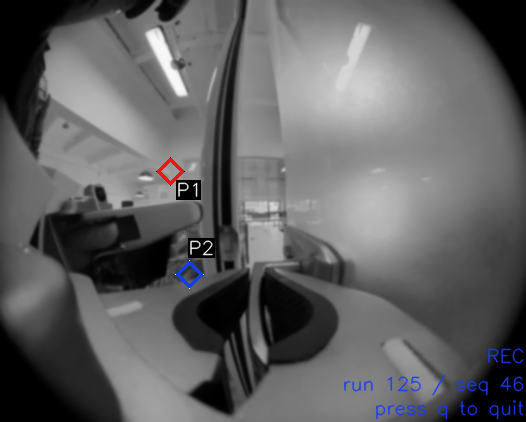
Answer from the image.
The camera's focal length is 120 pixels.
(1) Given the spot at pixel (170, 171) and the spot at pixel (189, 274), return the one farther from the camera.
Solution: The spot at pixel (170, 171)
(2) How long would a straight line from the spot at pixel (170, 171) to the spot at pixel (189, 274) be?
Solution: 302 centimeters
